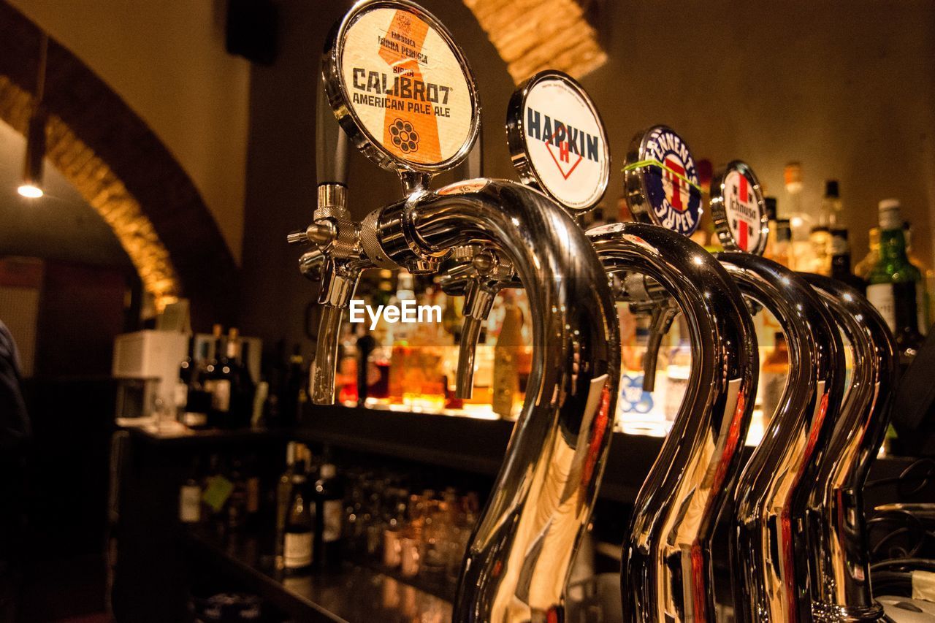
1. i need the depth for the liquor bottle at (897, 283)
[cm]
95.3 cm, roughly.
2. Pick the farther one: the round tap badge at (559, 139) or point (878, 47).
My answer is point (878, 47).
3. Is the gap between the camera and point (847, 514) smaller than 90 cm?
yes
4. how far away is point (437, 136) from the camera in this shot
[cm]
Depth: 45.3 cm.
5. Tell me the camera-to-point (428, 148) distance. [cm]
Roughly 44.6 cm from the viewpoint.
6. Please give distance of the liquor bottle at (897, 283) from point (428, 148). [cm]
About 74.7 cm, straight-line.
